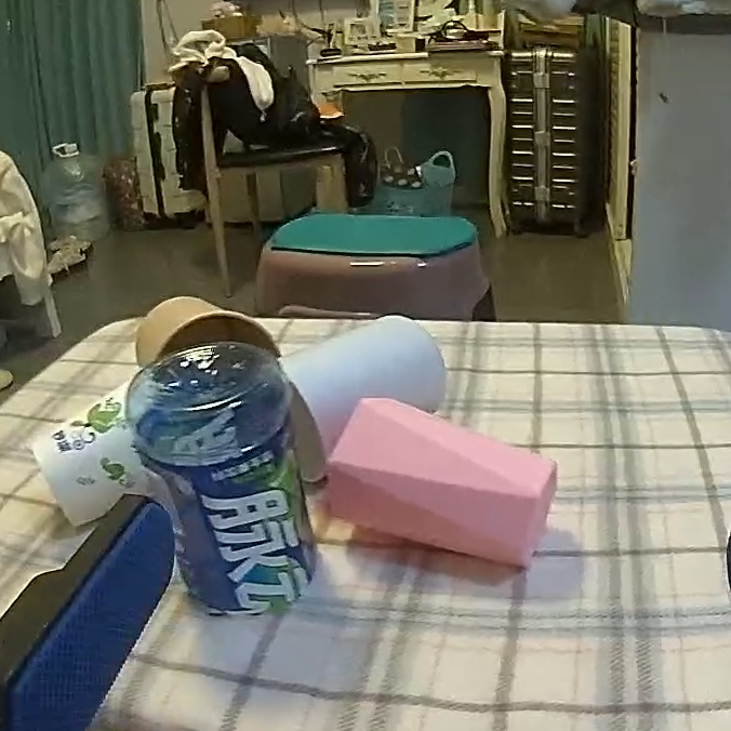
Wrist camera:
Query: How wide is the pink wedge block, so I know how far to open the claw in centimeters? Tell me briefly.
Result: Around 5.7 centimetres, I'd say.
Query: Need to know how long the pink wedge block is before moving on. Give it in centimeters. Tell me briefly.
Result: Roughly 10.0 centimetres.
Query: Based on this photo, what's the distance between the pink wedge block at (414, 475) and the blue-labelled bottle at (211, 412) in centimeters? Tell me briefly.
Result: Roughly 9.4 centimetres.
